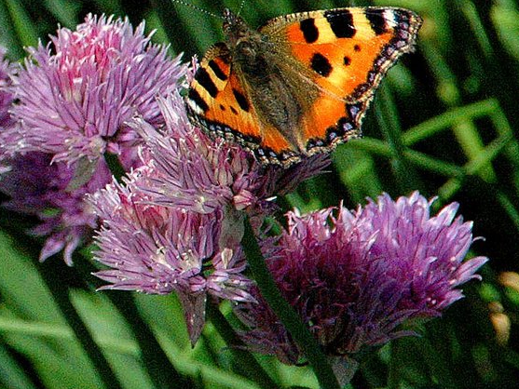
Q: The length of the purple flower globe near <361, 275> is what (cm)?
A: 4.0cm.
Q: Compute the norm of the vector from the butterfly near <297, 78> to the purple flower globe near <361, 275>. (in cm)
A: 3.6cm.
